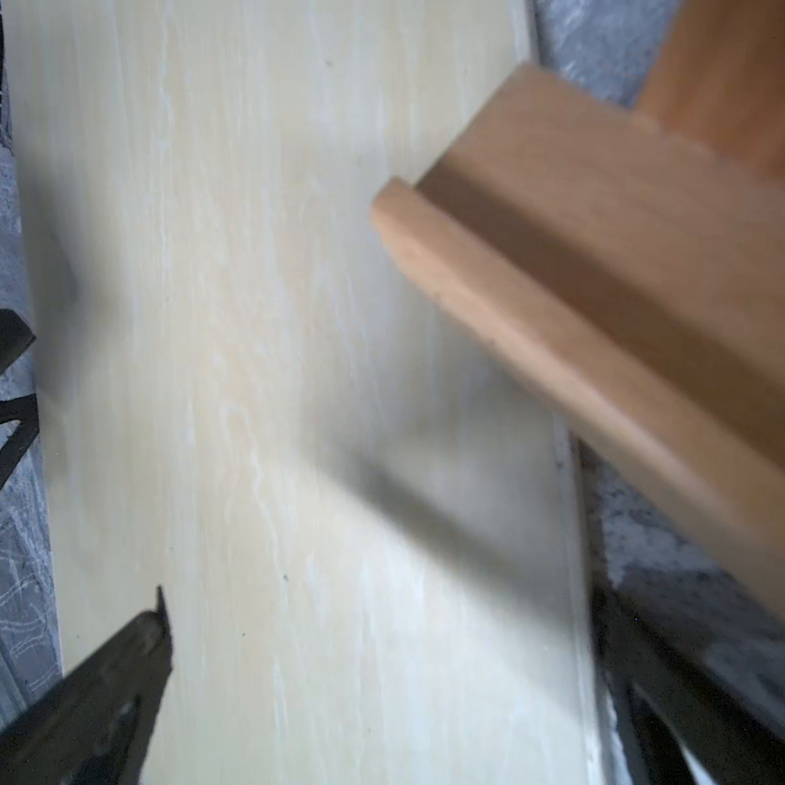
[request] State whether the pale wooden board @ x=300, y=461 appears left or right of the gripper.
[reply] left
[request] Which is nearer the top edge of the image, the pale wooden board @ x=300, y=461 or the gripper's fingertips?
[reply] the pale wooden board @ x=300, y=461
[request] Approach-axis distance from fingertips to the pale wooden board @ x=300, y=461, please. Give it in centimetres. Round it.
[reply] 5 centimetres
